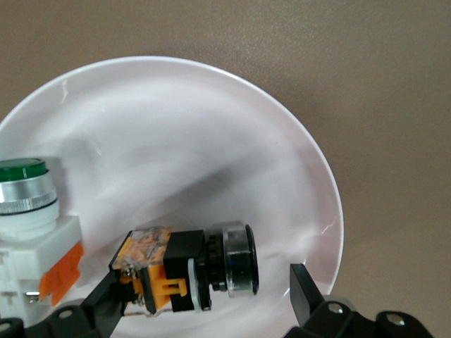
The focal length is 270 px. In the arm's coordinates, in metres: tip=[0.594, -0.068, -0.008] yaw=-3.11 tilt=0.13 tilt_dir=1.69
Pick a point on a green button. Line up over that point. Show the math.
Green button: at (28, 204)
Spot straight below the gripper: (209, 269)
Gap right in the picture ≈ -0.077 m
Gap up in the picture ≈ 0.055 m
Picture right, in the arm's axes = (cos(yaw), sin(yaw)) = (cos(-3.11), sin(-3.11)) = (-1.000, -0.032)
Picture up, in the arm's axes = (-sin(yaw), cos(yaw)) = (0.032, -1.000)
Move = gap right * picture right + gap up * picture up = -0.077 * (-1.000, -0.032) + 0.055 * (0.032, -1.000) = (0.079, -0.053) m
New position = tip + move = (0.594, -0.068) + (0.079, -0.053) = (0.673, -0.121) m
Distance to move = sqrt(0.079^2 + (-0.053)^2) = 0.095 m
Already lined up (within 0.02 m)? 0.095 >= 0.02, so no
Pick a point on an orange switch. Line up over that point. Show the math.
Orange switch: at (184, 268)
Spot straight below the gripper: (209, 269)
Gap right in the picture ≈ -0.009 m
Gap up in the picture ≈ 0.025 m
Picture right, in the arm's axes = (cos(yaw), sin(yaw)) = (cos(-3.11), sin(-3.11)) = (-1.000, -0.032)
Picture up, in the arm's axes = (-sin(yaw), cos(yaw)) = (0.032, -1.000)
Move = gap right * picture right + gap up * picture up = -0.009 * (-1.000, -0.032) + 0.025 * (0.032, -1.000) = (0.010, -0.025) m
New position = tip + move = (0.594, -0.068) + (0.010, -0.025) = (0.604, -0.093) m
Distance to move = sqrt(0.010^2 + (-0.025)^2) = 0.027 m
Already lined up (within 0.02 m)? 0.027 >= 0.02, so no
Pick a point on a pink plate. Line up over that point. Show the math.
Pink plate: at (211, 140)
Spot straight below the gripper: (209, 269)
Gap right in the picture ≈ 0.003 m
Gap up in the picture ≈ 0.079 m
Picture right, in the arm's axes = (cos(yaw), sin(yaw)) = (cos(-3.11), sin(-3.11)) = (-1.000, -0.032)
Picture up, in the arm's axes = (-sin(yaw), cos(yaw)) = (0.032, -1.000)
Move = gap right * picture right + gap up * picture up = 0.003 * (-1.000, -0.032) + 0.079 * (0.032, -1.000) = (0.000, -0.079) m
New position = tip + move = (0.594, -0.068) + (0.000, -0.079) = (0.594, -0.147) m
Distance to move = sqrt(0.000^2 + (-0.079)^2) = 0.079 m
Already lined up (within 0.02 m)? 0.079 >= 0.02, so no
